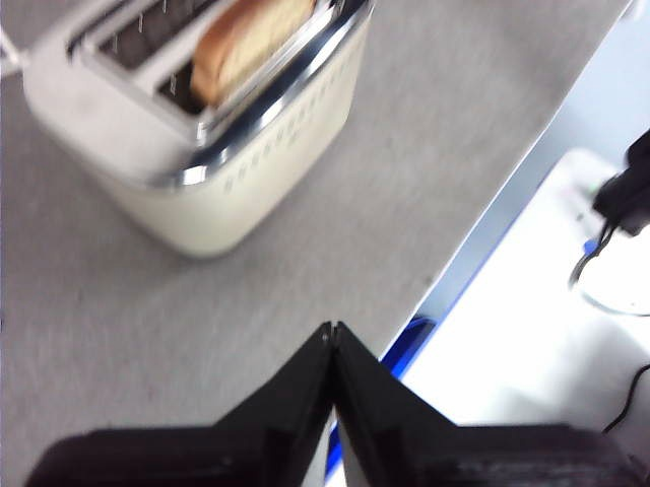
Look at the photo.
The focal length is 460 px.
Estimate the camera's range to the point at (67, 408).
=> 15.6 in.
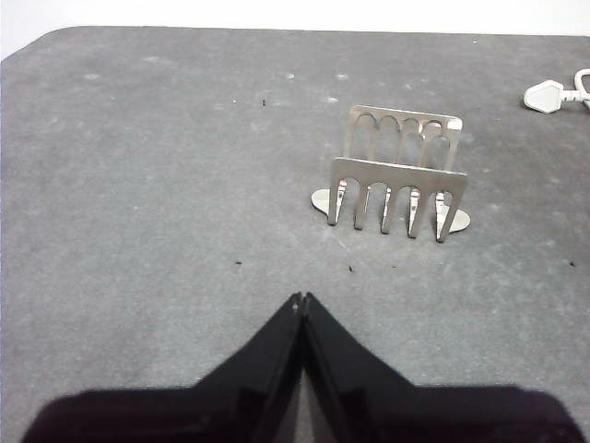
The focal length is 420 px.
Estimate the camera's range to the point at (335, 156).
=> 14.6 in.
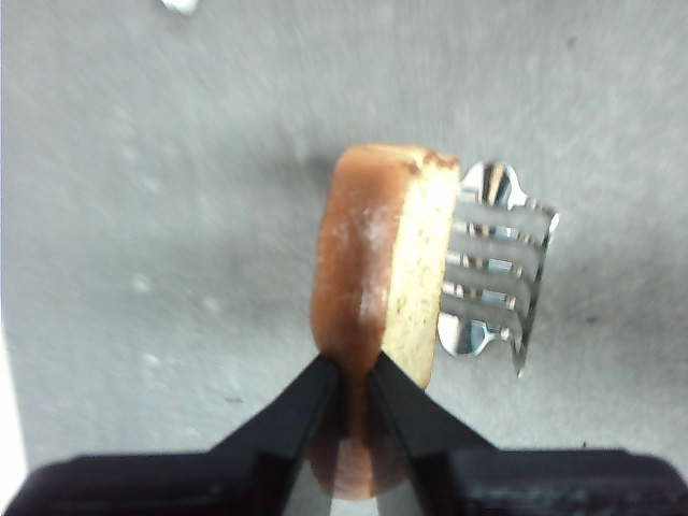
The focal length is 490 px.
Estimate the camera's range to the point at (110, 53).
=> 15.0 in.
